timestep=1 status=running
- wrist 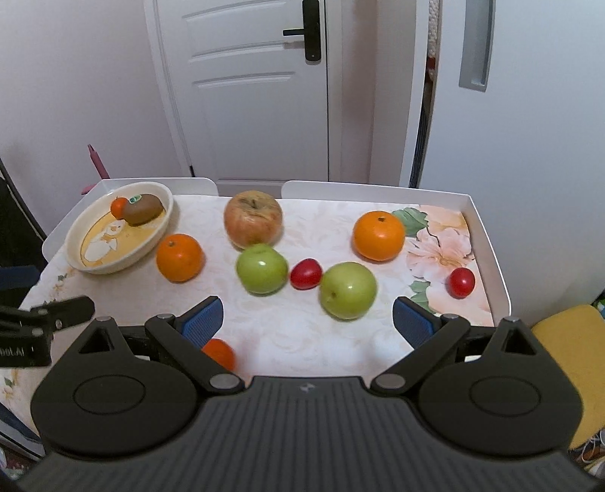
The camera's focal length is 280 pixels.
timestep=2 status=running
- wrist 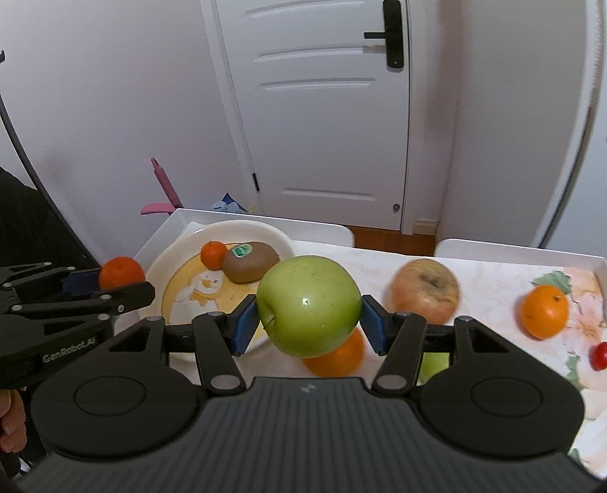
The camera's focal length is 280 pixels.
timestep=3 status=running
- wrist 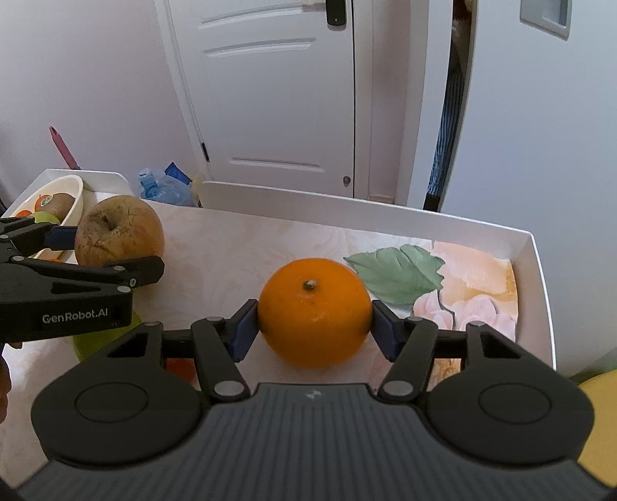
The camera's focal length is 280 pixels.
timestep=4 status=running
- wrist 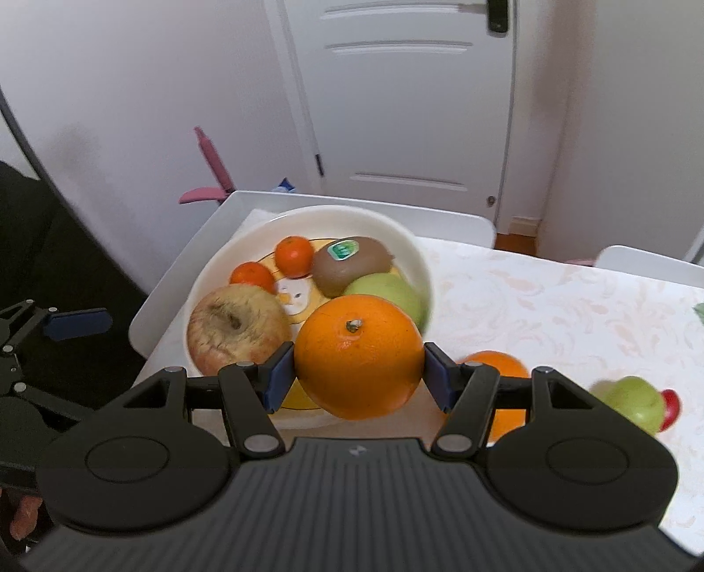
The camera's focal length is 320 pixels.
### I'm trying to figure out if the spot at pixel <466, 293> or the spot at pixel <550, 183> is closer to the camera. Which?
the spot at pixel <466, 293>

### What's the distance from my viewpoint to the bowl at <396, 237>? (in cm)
~27.2 cm

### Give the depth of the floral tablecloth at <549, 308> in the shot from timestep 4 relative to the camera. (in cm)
~23.7 cm

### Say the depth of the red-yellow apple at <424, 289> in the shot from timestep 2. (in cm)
~22.9 cm

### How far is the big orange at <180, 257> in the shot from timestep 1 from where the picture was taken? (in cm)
~29.3 cm

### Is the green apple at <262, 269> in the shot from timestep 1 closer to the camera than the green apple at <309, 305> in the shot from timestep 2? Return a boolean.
false

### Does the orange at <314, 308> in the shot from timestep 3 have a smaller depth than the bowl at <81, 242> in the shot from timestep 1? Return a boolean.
true

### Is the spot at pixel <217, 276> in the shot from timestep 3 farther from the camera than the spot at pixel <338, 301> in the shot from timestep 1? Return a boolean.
false

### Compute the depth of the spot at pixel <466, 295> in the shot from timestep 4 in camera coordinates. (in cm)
~25.9 cm

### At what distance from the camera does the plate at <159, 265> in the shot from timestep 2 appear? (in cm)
~33.2 cm

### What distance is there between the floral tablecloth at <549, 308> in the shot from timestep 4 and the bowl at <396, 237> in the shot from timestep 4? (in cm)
~14.4 cm

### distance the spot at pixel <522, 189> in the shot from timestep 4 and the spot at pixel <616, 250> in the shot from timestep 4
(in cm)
~104.3 cm

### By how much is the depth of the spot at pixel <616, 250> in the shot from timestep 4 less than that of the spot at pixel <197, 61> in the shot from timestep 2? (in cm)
74.1 cm

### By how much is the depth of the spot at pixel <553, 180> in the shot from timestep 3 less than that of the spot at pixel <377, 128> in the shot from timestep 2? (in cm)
89.9 cm

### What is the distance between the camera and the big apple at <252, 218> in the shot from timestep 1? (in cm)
~30.7 cm

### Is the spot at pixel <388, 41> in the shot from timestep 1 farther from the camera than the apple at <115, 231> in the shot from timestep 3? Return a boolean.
true

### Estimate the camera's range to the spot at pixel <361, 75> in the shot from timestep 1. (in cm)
~102.0 cm

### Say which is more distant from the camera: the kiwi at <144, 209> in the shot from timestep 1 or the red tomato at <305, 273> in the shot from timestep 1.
the kiwi

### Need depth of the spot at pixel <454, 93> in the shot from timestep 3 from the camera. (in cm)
~19.2 cm

